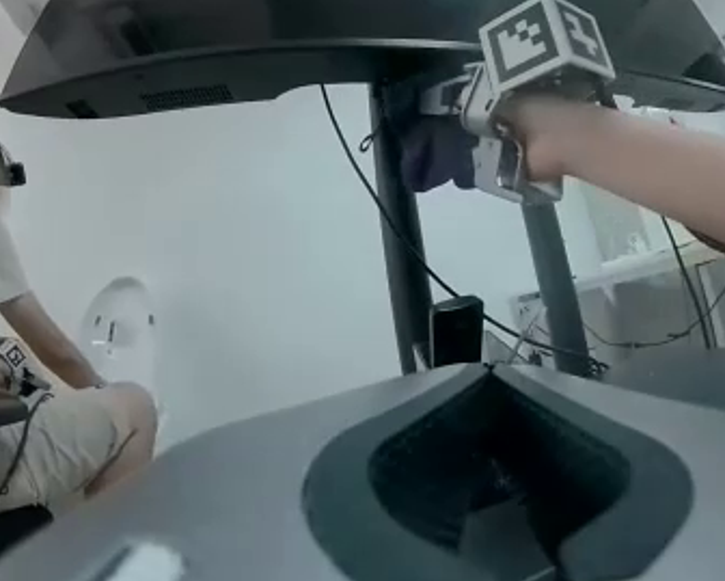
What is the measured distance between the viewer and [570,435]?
6.8 centimetres

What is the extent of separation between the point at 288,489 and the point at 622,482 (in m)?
0.065

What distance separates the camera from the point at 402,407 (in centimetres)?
8.6

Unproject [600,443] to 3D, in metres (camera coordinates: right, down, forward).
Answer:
(0.049, 0.037, 0.058)

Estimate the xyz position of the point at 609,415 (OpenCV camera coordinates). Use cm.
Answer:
(5.8, 3.5, 6.6)

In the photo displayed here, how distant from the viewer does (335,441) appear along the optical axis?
2.98 inches

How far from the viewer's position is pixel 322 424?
3.30 inches

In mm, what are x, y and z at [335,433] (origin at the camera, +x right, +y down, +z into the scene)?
(-7, 34, 79)

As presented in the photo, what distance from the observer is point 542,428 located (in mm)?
79

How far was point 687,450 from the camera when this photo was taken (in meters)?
0.045

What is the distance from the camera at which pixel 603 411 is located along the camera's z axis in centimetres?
6.8

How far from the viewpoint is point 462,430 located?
0.094 m

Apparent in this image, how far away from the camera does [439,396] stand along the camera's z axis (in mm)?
90
